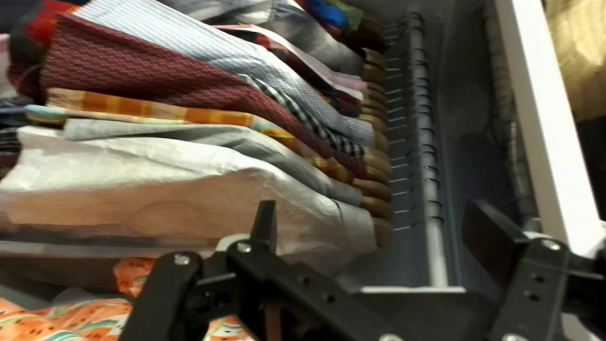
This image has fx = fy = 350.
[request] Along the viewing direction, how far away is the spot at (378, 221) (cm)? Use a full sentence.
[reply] From the viewpoint of this photo, the spot at (378, 221) is 50.5 centimeters away.
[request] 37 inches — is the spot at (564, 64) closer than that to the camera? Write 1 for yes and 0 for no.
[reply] 1
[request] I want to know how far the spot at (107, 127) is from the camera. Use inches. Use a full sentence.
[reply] The spot at (107, 127) lies at roughly 15.2 inches from the camera.
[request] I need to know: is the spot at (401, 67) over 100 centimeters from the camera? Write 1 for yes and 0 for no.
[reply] 0
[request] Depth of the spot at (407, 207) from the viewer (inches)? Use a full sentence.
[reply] In this image, the depth of the spot at (407, 207) is roughly 21.2 inches.
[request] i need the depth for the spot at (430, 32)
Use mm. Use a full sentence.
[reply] Looking through the camera, the spot at (430, 32) is about 680 millimeters away.
